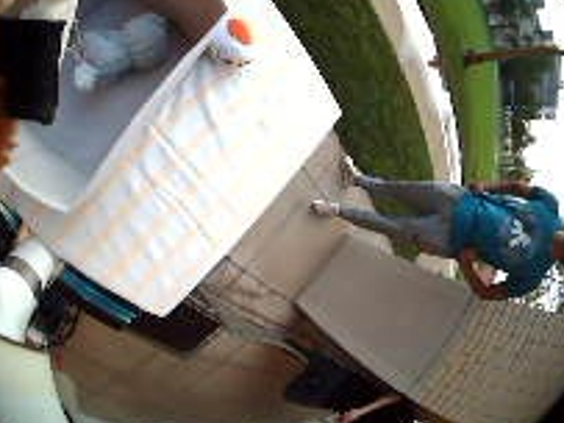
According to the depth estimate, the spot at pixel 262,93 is 404 mm from the camera.
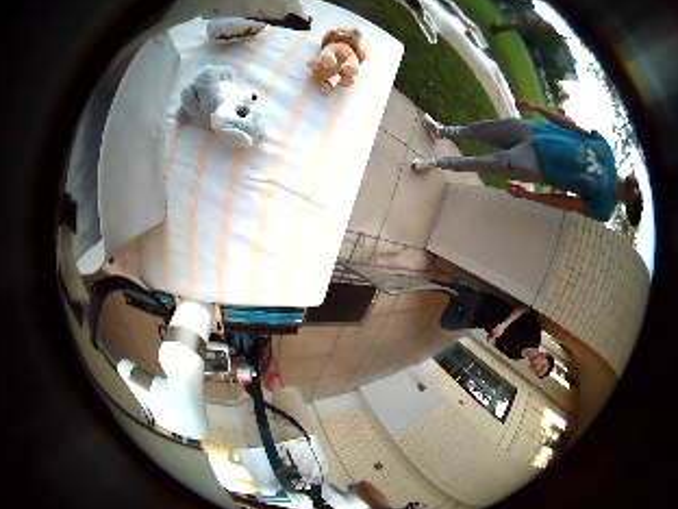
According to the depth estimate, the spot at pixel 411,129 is 1023 mm from the camera.
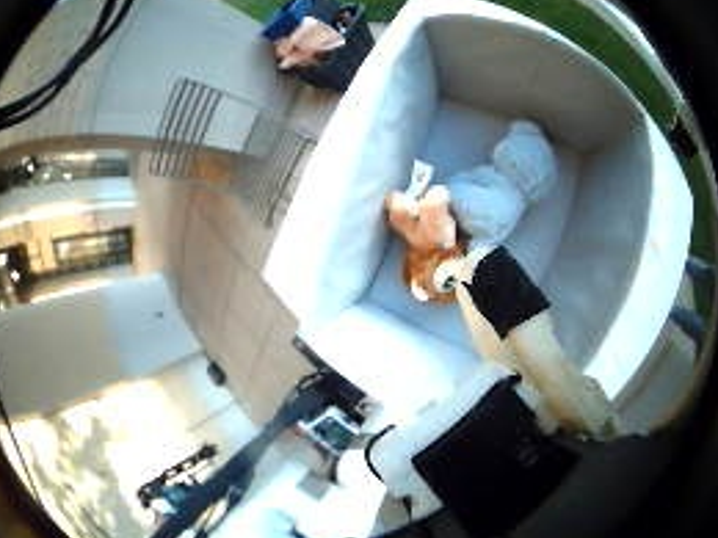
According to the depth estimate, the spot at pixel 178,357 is 2343 mm from the camera.
